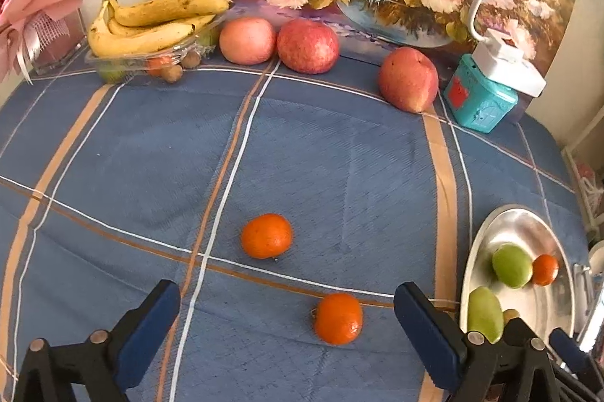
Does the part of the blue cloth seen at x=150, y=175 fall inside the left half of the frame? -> yes
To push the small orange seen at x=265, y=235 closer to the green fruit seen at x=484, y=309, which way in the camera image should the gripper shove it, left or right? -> right
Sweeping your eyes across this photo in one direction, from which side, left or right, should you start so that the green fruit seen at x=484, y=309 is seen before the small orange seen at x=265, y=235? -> right
